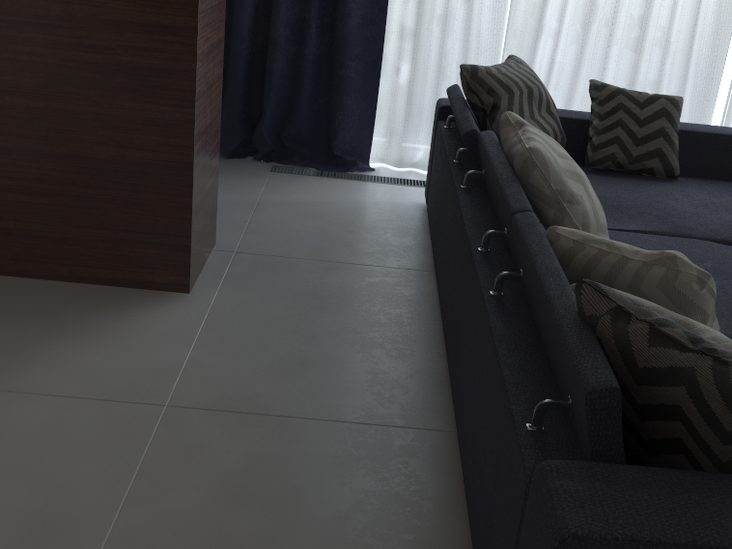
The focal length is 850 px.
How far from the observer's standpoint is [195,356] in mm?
2475

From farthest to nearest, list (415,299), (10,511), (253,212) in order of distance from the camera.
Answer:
(253,212) → (415,299) → (10,511)

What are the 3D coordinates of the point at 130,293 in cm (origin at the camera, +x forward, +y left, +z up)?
(280, 76, -6)

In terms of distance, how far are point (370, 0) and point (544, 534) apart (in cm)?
329

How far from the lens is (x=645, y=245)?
276 centimetres

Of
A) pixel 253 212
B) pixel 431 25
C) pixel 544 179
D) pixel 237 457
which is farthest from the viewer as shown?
pixel 431 25

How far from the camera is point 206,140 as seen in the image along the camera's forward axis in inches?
111

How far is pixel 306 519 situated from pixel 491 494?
1.49 ft

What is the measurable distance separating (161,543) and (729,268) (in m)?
1.87

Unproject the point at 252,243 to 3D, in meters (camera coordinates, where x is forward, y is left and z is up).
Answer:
(3.30, 0.44, 0.12)

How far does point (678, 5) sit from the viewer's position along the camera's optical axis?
4050 mm

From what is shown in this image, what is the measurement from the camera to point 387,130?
4.38 m

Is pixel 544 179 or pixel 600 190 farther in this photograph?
pixel 600 190

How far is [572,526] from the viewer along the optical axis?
1167 mm

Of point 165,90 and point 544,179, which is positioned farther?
point 165,90

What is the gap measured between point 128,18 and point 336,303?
1.11m

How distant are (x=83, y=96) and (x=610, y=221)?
182 centimetres

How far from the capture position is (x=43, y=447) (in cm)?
203

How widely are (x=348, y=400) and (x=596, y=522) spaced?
3.99ft

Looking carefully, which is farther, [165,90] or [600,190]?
[600,190]

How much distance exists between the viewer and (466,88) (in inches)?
125

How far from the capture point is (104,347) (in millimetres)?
2472

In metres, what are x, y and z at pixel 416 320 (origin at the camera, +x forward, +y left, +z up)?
(2.82, -0.17, -0.15)
